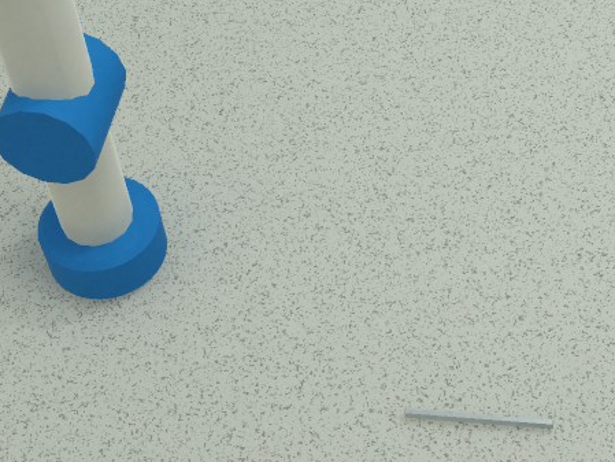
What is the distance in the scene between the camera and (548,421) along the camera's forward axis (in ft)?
2.133

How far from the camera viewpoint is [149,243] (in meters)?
0.710

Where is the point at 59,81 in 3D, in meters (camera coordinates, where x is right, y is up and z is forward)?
(-0.120, 0.072, 0.607)

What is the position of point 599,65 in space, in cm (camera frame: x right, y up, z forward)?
(18.9, 10.8, 81.3)

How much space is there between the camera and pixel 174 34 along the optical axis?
0.861 m

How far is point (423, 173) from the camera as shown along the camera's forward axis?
76.7 centimetres

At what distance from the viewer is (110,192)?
68.1 cm

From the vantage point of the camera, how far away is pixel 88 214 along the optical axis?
68.4cm

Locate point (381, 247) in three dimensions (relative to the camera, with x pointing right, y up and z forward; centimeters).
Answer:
(4.3, -1.0, 73.4)

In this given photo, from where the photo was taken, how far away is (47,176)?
0.647m

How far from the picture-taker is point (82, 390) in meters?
0.689

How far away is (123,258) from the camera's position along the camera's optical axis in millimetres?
702
